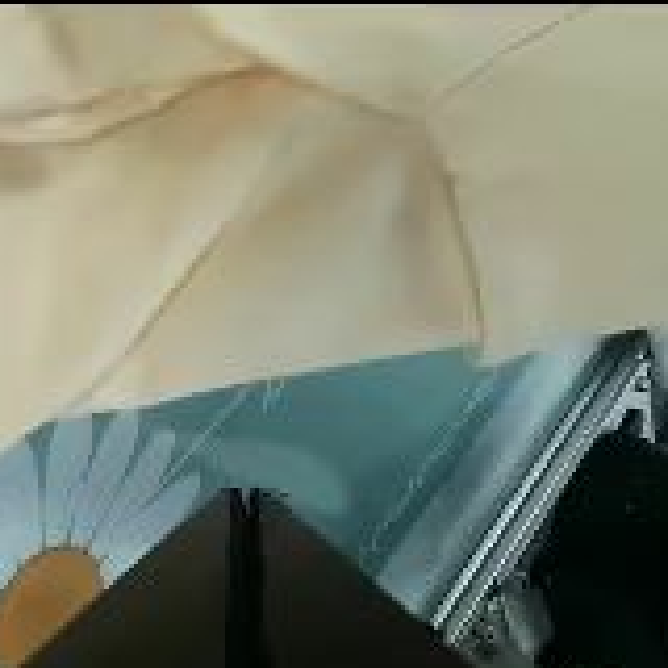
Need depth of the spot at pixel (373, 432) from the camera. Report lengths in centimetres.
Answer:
around 37.9 cm
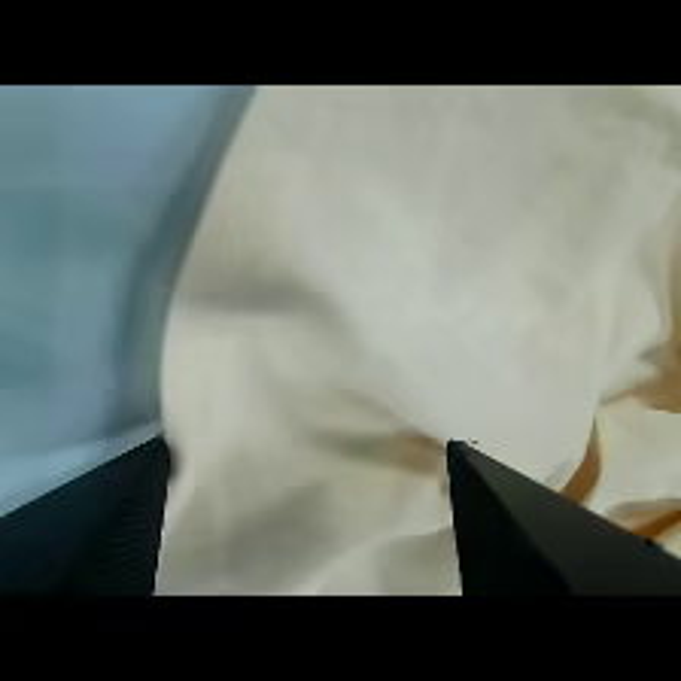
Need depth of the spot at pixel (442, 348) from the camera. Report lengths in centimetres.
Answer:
around 22.2 cm
